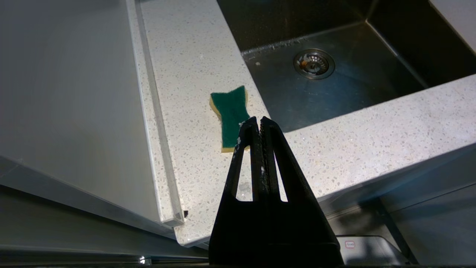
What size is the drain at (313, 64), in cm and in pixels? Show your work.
True span ≈ 9.4 cm
Edges: (293, 64), (334, 64)
Apparent span = 334 − 293 = 41 px
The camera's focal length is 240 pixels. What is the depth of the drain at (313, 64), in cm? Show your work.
Distance = focal length × true span ÷ apparent span = 240 × 9.4 ÷ 41 = 55.0 cm
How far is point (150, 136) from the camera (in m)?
0.309
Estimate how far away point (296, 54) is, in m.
0.574
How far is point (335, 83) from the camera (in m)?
0.529
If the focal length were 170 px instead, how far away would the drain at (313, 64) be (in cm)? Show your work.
Distance = focal length × true span ÷ apparent span = 170 × 9.4 ÷ 41 = 39.0 cm
